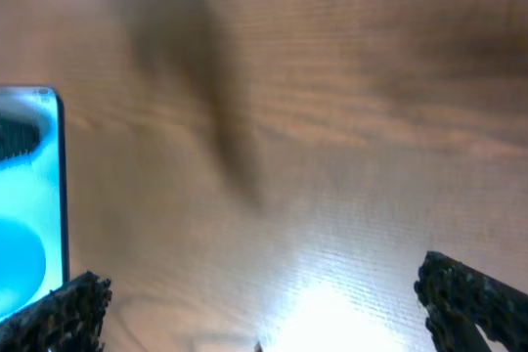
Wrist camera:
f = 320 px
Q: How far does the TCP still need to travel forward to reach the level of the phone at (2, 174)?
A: Estimated 8.6 centimeters.
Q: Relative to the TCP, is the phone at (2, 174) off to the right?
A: no
